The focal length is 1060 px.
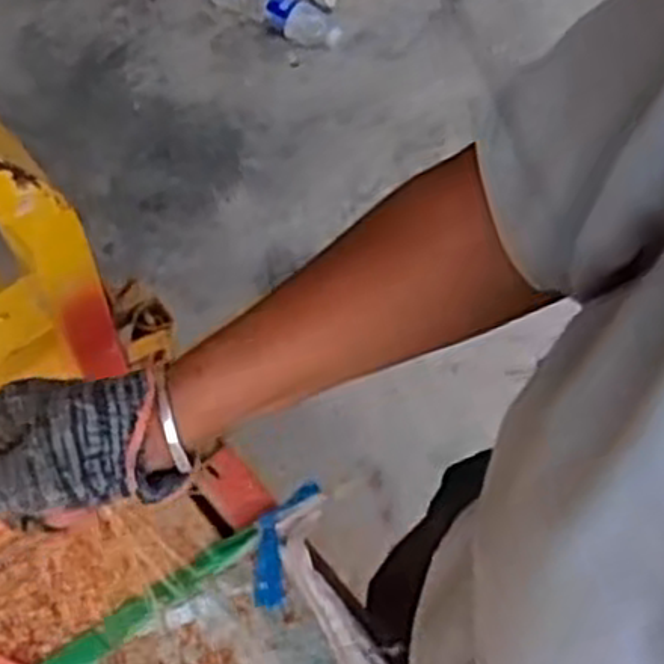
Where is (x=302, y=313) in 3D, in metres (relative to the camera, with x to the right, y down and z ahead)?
(-0.014, -0.009, 0.492)

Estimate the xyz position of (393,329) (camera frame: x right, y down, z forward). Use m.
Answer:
(0.028, -0.001, 0.486)

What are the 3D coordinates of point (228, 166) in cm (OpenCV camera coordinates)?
(-15.3, -24.6, 155.7)

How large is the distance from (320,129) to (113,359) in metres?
1.014

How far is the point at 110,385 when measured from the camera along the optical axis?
1.619 feet

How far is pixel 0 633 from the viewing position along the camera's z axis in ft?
2.518

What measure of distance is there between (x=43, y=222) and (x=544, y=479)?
27.3 cm

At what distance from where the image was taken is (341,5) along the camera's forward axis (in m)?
1.662

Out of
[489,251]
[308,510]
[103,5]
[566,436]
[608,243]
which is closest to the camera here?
[566,436]

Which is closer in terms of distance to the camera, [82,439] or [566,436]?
[566,436]

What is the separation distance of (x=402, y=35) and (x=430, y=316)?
4.230 ft

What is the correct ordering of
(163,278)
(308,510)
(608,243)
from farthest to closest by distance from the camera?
(163,278)
(308,510)
(608,243)

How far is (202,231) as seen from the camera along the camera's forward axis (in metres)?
1.517

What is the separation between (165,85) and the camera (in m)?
1.610

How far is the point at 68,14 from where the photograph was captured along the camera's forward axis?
5.503ft

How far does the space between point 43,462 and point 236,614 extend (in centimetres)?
34.9

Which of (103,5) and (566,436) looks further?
(103,5)

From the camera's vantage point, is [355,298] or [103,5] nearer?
[355,298]

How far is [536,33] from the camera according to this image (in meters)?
1.725

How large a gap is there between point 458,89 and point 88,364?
1156mm

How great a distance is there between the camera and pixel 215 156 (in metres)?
1.559

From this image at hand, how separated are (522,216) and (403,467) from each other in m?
1.010

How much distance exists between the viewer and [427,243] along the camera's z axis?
47.2cm
